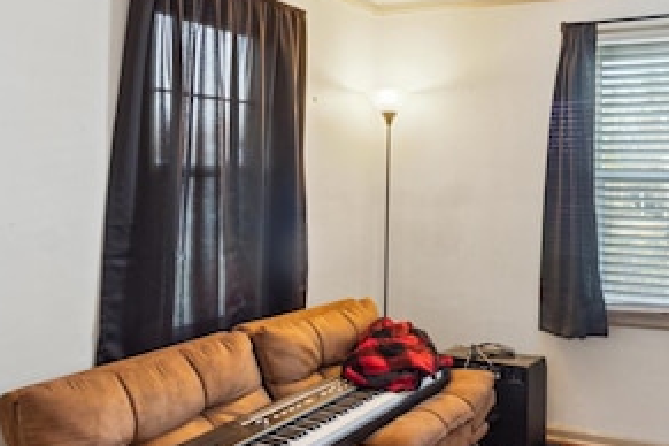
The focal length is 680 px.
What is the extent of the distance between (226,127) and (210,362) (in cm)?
105

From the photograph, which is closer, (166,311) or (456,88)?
(166,311)

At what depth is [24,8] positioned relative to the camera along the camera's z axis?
260 centimetres

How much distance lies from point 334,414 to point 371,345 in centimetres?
61

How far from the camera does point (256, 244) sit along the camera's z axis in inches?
135

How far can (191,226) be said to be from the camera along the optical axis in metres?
3.11

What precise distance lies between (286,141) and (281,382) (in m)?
1.20

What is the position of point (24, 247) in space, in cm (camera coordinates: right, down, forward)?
(-106, 8, 264)

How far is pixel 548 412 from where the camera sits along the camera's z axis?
151 inches

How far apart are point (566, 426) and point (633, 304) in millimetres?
817

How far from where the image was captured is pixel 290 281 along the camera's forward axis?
11.9 ft

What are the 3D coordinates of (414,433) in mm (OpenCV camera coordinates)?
(346, 863, 2814)

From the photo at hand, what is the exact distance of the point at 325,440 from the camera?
262 cm

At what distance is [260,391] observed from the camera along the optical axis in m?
3.07

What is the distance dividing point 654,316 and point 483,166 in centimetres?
131

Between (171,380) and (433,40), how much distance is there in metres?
2.61

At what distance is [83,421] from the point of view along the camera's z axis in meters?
2.37

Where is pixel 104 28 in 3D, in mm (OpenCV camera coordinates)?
(-867, -762, 2839)

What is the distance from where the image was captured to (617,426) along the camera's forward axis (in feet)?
11.9

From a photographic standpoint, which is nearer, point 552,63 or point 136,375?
point 136,375
